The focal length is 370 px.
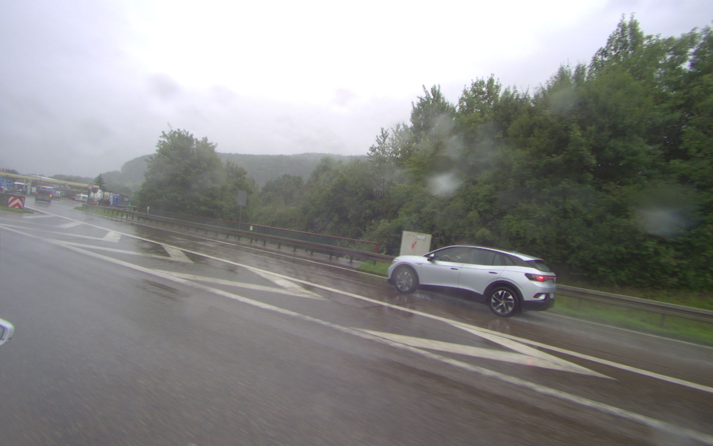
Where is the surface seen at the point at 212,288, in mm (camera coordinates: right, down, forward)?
(-3047, 1119, 7650)

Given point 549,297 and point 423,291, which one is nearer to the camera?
point 549,297

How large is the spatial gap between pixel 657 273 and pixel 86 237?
182 ft

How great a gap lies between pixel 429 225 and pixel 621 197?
8531 mm

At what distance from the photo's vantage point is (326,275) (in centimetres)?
1260

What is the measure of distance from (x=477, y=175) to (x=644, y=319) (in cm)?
1438

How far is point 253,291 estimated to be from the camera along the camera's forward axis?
8011 millimetres

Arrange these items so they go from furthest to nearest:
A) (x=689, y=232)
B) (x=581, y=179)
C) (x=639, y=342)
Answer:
(x=581, y=179), (x=689, y=232), (x=639, y=342)

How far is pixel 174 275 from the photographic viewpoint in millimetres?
8567

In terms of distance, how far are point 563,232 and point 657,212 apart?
10.5ft

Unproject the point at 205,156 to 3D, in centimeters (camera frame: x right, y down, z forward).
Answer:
(-1518, -733, 3636)

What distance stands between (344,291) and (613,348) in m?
5.86

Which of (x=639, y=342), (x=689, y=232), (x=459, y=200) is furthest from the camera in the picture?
(x=459, y=200)

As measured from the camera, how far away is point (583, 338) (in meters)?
7.79

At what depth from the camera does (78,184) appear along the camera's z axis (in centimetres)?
4509

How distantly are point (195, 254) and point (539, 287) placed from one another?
448 inches

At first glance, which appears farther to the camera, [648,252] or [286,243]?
[286,243]

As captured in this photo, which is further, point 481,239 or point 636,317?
point 481,239

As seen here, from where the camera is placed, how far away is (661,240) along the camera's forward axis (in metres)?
13.9

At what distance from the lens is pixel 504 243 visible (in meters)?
16.5

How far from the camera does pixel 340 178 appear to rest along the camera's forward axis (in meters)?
68.0

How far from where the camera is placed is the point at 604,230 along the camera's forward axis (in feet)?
46.7

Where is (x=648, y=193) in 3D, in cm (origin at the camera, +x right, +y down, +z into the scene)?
(1176, -154, 1482)
